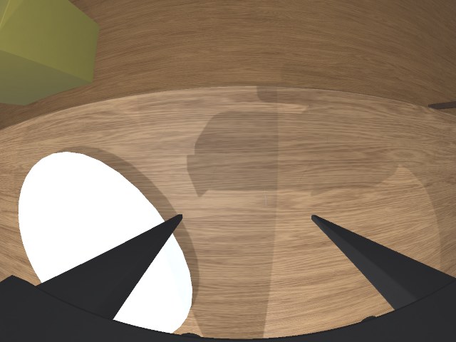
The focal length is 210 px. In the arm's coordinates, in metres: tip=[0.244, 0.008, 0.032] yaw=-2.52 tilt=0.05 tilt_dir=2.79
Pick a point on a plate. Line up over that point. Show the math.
Plate: pixel (94, 221)
Spot straight below the gripper: (244, 201)
Gap right in the picture ~ -0.159 m
Gap up in the picture ~ -0.028 m
Picture right, in the arm's axes = (cos(yaw), sin(yaw)) = (cos(-2.52), sin(-2.52)) = (-0.813, -0.582)
Picture up, in the arm's axes = (-sin(yaw), cos(yaw)) = (0.582, -0.813)
Move = gap right * picture right + gap up * picture up = -0.159 * (-0.813, -0.582) + (-0.028) * (0.582, -0.813) = (0.113, 0.115) m
Goal = tip + move = (0.244, 0.008) + (0.113, 0.115) = (0.357, 0.123) m
Distance to move = sqrt(0.113**2 + 0.115**2) = 0.161 m
Lined up before moving (within 0.02 m)? 0.161 >= 0.02, so no
